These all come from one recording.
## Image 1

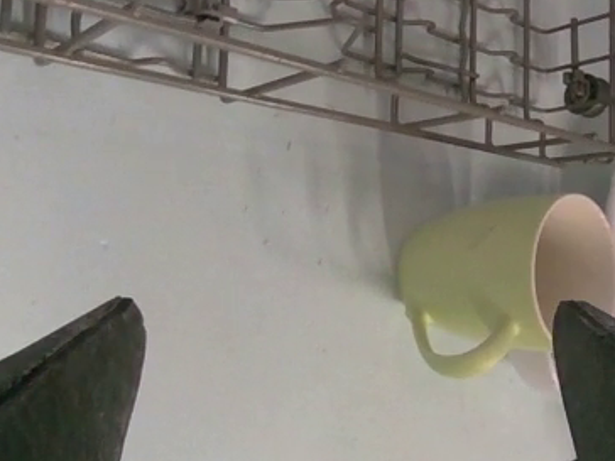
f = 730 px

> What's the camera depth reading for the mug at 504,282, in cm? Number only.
34.1
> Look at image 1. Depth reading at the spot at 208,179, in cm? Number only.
34.2
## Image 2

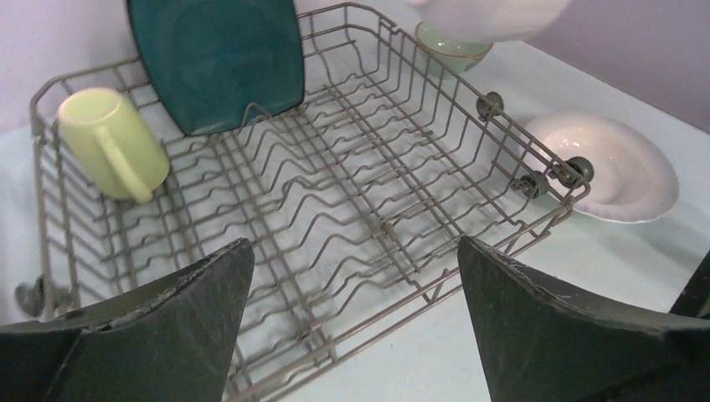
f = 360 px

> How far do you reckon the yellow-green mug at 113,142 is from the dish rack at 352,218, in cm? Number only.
25.8
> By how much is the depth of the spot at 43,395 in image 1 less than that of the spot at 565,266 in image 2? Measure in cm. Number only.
28.9
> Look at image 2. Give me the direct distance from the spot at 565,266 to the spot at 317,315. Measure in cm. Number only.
27.3
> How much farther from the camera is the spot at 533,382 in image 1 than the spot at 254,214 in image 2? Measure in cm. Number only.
7.9
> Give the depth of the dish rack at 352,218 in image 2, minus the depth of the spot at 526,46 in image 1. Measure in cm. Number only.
-7.5
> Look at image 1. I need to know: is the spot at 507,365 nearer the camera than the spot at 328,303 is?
No.
